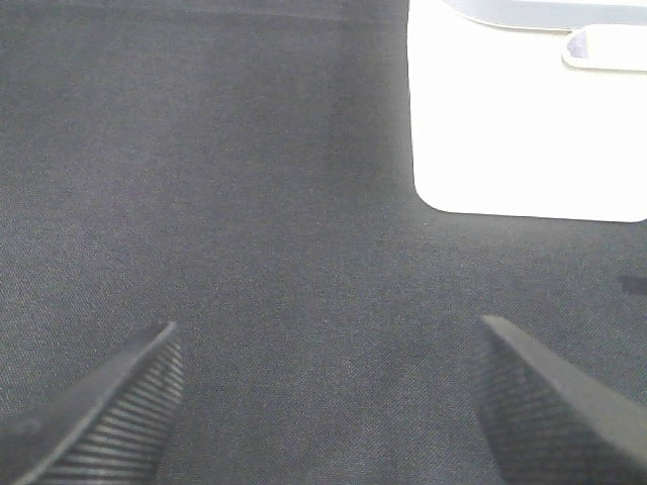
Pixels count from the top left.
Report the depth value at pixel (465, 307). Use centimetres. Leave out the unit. 40.3
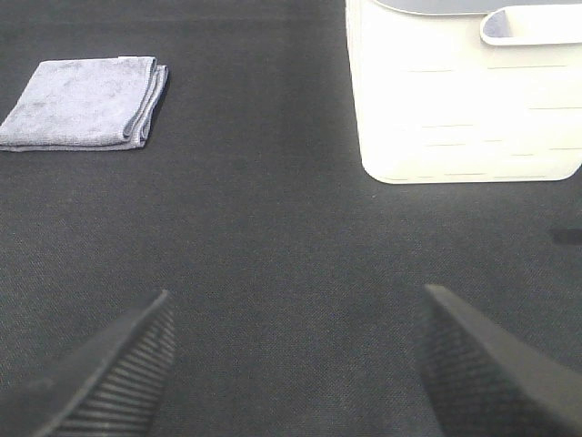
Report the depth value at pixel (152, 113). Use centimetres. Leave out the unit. 54.9
